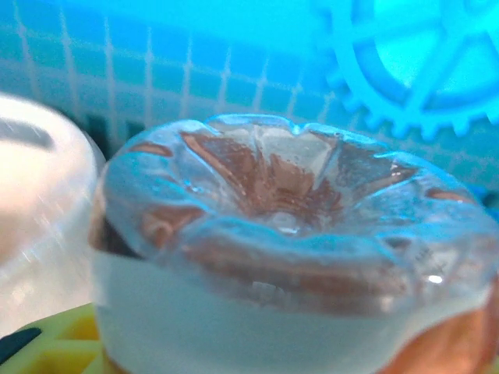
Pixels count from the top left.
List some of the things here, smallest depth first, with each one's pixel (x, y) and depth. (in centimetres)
1. blue plastic gear: [430, 65], 30.0 cm
2. blue plastic basket: [420, 77], 30.8 cm

